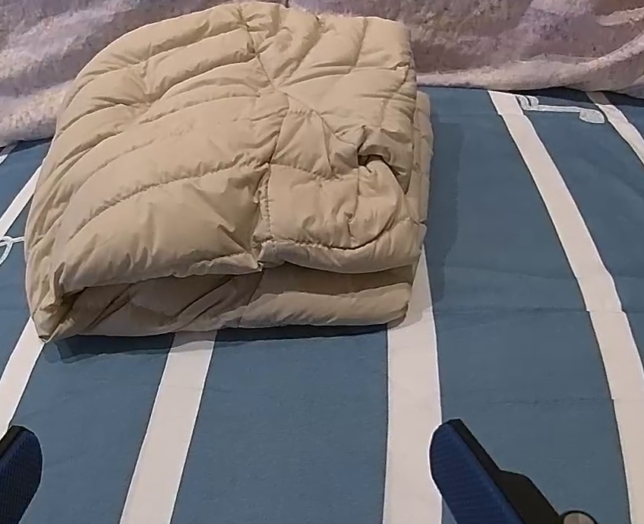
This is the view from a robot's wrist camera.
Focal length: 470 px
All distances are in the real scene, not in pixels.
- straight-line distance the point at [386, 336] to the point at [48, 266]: 222 millimeters
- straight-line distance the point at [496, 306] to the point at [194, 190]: 188 millimeters
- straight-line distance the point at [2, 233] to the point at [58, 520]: 326 millimeters
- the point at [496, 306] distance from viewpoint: 272 millimeters
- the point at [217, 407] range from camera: 242 millimeters
